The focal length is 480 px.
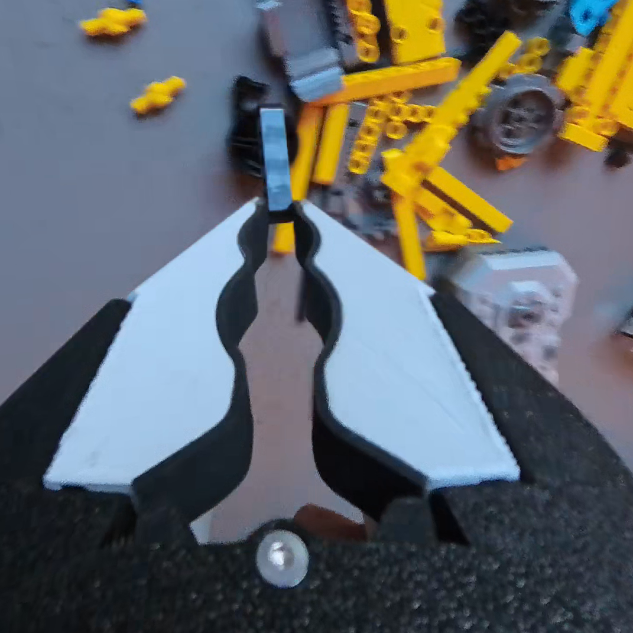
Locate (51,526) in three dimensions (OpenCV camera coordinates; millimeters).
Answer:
(-33, 25, 60)

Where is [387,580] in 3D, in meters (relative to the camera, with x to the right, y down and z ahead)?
(0.007, 0.027, 0.055)

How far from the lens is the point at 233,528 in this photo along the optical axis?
0.31 m

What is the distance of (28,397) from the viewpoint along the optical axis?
7.4 cm

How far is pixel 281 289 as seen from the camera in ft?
0.81

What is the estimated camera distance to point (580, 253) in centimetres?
28.0

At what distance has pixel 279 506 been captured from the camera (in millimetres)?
308

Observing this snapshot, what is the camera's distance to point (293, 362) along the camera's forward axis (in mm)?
266

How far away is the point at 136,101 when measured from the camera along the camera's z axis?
0.608 ft

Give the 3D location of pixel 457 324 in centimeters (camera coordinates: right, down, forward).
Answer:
(2.6, 0.0, 9.3)

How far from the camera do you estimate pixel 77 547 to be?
0.192ft

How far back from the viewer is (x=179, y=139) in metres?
0.20
